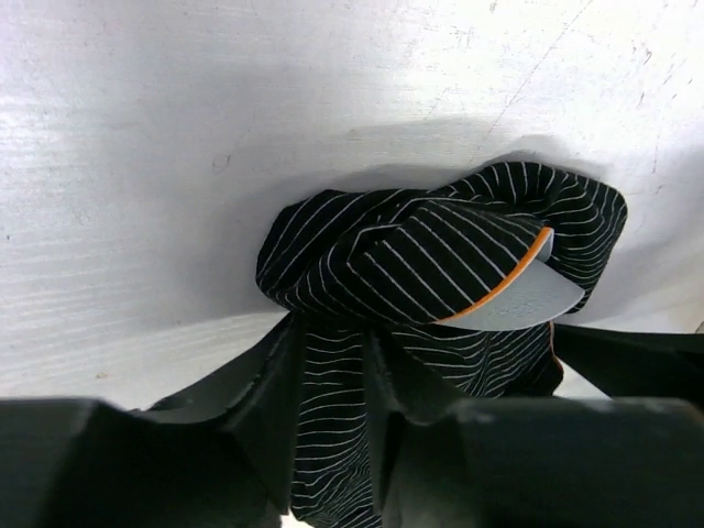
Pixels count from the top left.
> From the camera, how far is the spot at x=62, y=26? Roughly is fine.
Around 8 centimeters
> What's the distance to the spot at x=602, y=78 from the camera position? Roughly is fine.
Around 14 centimeters
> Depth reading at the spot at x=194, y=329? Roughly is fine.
Around 14 centimeters
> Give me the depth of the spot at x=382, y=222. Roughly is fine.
Around 12 centimeters
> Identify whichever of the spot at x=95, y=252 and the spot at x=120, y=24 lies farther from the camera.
The spot at x=95, y=252
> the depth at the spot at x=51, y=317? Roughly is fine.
Around 12 centimeters
